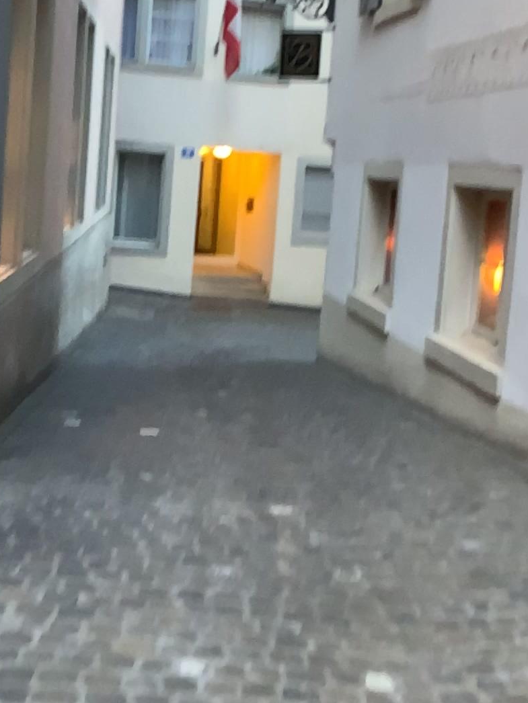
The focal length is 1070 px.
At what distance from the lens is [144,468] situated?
466 centimetres

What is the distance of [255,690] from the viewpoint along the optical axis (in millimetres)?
2721

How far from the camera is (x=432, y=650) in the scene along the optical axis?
121 inches

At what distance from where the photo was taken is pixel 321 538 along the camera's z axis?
3.96 meters

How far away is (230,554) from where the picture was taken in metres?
3.67

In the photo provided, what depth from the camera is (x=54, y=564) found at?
336 cm

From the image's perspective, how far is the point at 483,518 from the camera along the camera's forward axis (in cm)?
434
